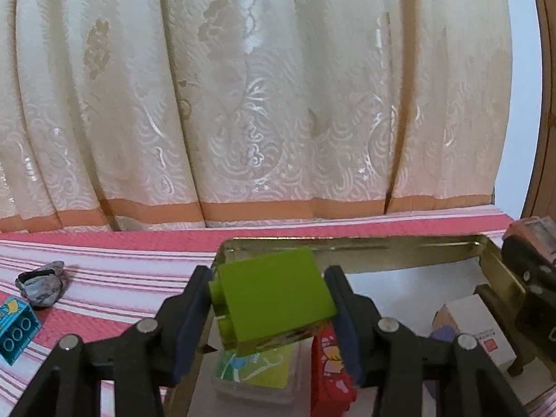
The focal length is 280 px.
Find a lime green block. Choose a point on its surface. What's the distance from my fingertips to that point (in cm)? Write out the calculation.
Where the fingertips would meet: at (267, 274), depth ≈ 13.1 cm
Lime green block: at (274, 300), depth ≈ 9.4 cm
Forward = object depth - fingertip depth = 9.4 - 13.1 = -3.7 cm
Right of the fingertips ≈ 0.3 cm
Down from the fingertips ≈ 0.0 cm
Total distance = √(forward² + right² + down²) = √((-3.7)² + 0.3² + 0.0²) = 3.7 cm
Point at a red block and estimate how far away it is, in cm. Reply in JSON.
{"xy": [332, 386], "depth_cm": 13.1}
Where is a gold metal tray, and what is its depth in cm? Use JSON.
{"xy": [389, 253], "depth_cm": 26.0}
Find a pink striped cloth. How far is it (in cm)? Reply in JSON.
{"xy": [123, 276], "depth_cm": 28.0}
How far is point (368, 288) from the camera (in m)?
0.25
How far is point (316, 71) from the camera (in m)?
0.32
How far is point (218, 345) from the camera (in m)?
0.19
